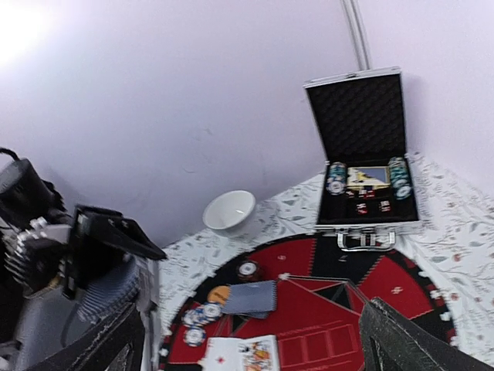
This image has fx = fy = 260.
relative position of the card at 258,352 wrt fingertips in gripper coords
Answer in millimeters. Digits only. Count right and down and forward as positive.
[14, 294, 143]
